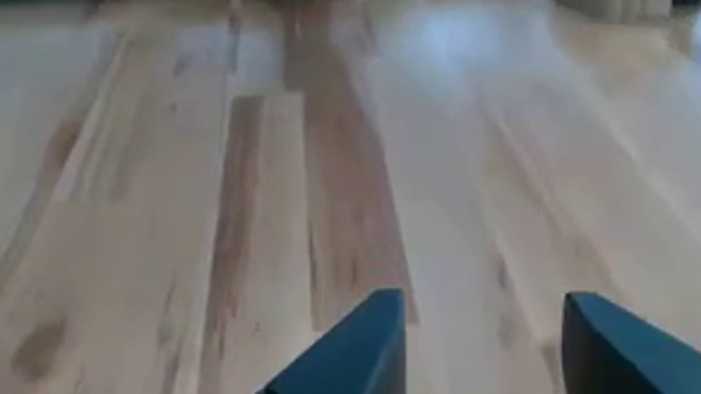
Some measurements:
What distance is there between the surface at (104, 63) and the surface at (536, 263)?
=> 352 millimeters
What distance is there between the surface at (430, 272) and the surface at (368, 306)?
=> 246 millimeters
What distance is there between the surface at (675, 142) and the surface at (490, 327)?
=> 190 millimeters
